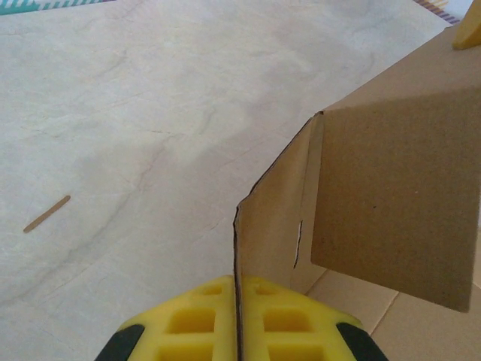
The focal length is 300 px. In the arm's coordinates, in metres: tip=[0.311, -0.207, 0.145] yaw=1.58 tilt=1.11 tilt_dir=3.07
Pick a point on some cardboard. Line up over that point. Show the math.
Cardboard: pixel (376, 180)
Where the gripper would land: (207, 351)
Error right in the picture ≈ 0.041 m
Error up in the picture ≈ 0.029 m
Picture right, in the arm's axes = (cos(yaw), sin(yaw)) = (cos(1.58), sin(1.58)) = (-0.009, 1.000)
Picture up, in the arm's axes = (-sin(yaw), cos(yaw)) = (-1.000, -0.009)
Move = error right * picture right + error up * picture up = 0.041 * (-0.009, 1.000) + 0.029 * (-1.000, -0.009) = (-0.029, 0.041) m
Goal = tip + move = (0.311, -0.207) + (-0.029, 0.041) = (0.282, -0.166) m
Distance to move = sqrt((-0.029)^2 + 0.041^2) = 0.050 m
Lined up before moving (within 0.02 m)? 0.050 >= 0.02, so no
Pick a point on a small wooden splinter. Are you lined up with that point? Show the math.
Small wooden splinter: pixel (58, 204)
Where the gripper would land: (207, 351)
Error right in the picture ≈ -0.123 m
Error up in the picture ≈ 0.099 m
Picture right, in the arm's axes = (cos(yaw), sin(yaw)) = (cos(1.58), sin(1.58)) = (-0.009, 1.000)
Picture up, in the arm's axes = (-sin(yaw), cos(yaw)) = (-1.000, -0.009)
Move = error right * picture right + error up * picture up = -0.123 * (-0.009, 1.000) + 0.099 * (-1.000, -0.009) = (-0.098, -0.124) m
Goal = tip + move = (0.311, -0.207) + (-0.098, -0.124) = (0.213, -0.331) m
Distance to move = sqrt((-0.098)^2 + (-0.124)^2) = 0.158 m
Lined up (within 0.02 m)? 0.158 >= 0.02, so no
